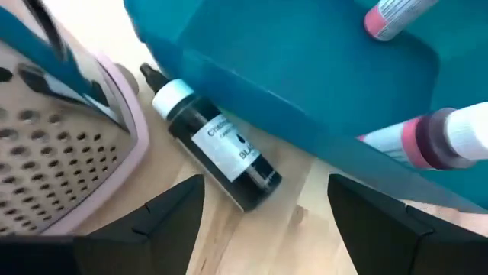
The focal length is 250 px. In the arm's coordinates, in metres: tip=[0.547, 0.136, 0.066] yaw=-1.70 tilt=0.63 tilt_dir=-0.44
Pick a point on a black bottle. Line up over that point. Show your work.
Black bottle: at (218, 156)
Going straight down, the gripper lands at: (247, 188)
Offset right in the picture ≈ -0.019 m
Offset up in the picture ≈ 0.019 m
Picture right, in the arm's axes = (cos(yaw), sin(yaw)) = (cos(-1.70), sin(-1.70)) = (-0.129, -0.992)
Picture up, in the arm's axes = (-sin(yaw), cos(yaw)) = (0.992, -0.129)
Move = offset right · picture right + offset up · picture up = -0.019 · (-0.129, -0.992) + 0.019 · (0.992, -0.129) = (0.021, 0.016) m
Goal = tip + move = (0.547, 0.136) + (0.021, 0.016) = (0.568, 0.152) m
Length of the move = √(0.021² + 0.016²) = 0.026 m
Lined up before moving (within 0.02 m)? 0.026 ≥ 0.02, so no
